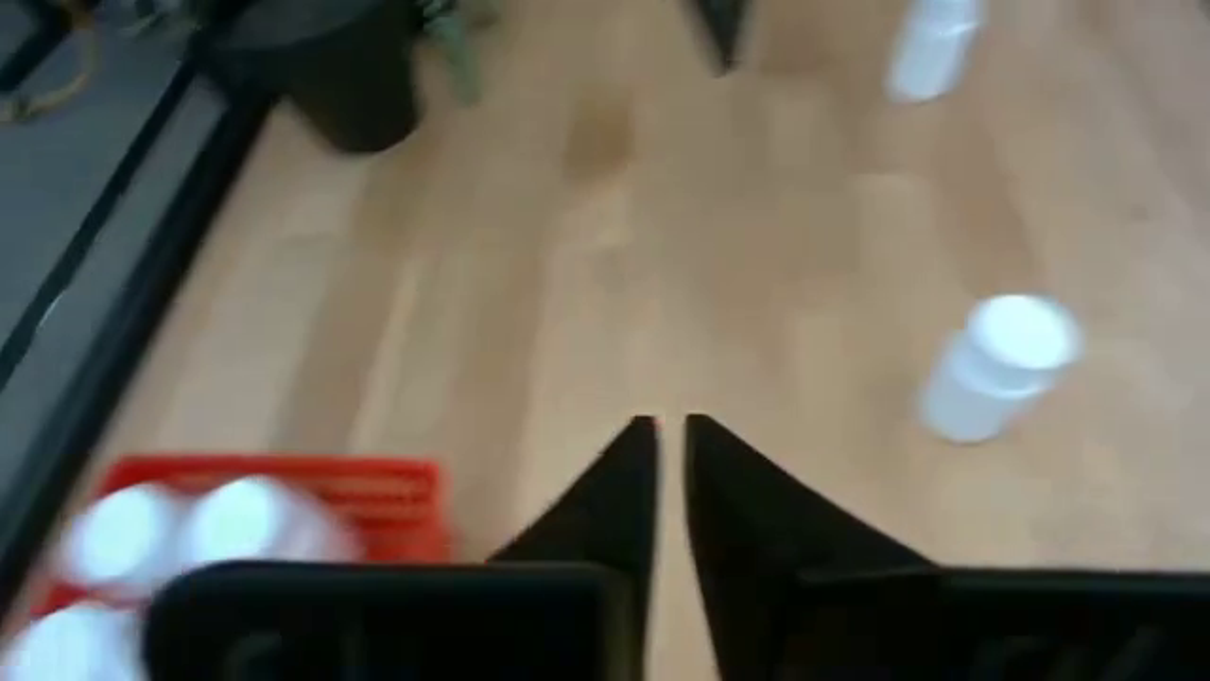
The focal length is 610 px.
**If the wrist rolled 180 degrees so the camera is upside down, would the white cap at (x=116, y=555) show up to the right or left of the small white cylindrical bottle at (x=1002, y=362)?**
right

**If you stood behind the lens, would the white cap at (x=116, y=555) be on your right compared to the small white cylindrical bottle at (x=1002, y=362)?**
no

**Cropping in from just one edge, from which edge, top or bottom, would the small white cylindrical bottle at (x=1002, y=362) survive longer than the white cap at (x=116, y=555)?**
bottom

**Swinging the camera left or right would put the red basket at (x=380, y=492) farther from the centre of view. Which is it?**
right

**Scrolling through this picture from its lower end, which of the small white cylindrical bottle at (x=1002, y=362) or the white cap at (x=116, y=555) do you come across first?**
the white cap

